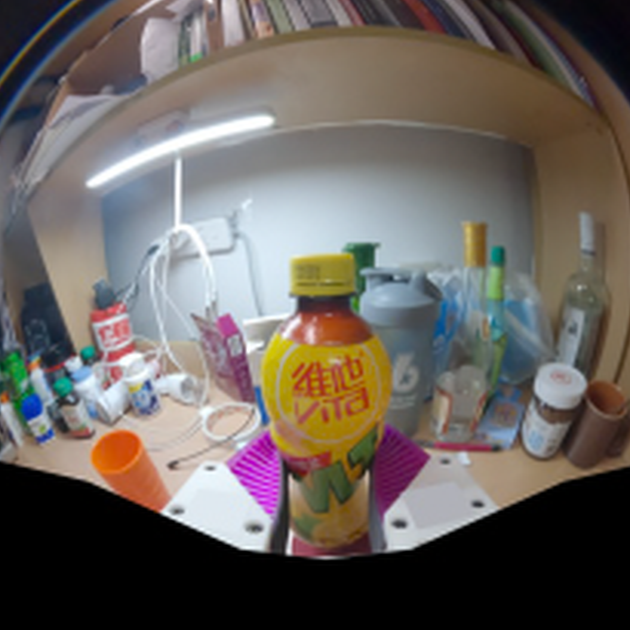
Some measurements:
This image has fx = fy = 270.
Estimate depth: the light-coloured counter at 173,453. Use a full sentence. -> The distance from the camera to the light-coloured counter at 173,453 is 31.5 centimetres.
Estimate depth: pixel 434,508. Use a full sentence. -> The distance from the camera to pixel 434,508 is 5.9 centimetres.
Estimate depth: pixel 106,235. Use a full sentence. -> The distance from the camera to pixel 106,235 is 58.7 centimetres.
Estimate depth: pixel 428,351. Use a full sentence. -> The distance from the camera to pixel 428,351 is 28.5 centimetres.
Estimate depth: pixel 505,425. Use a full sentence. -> The distance from the camera to pixel 505,425 is 28.2 centimetres.
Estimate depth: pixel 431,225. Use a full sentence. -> The distance from the camera to pixel 431,225 is 49.8 centimetres.
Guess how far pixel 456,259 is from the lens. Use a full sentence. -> In camera coordinates, pixel 456,259 has a depth of 50.9 centimetres.
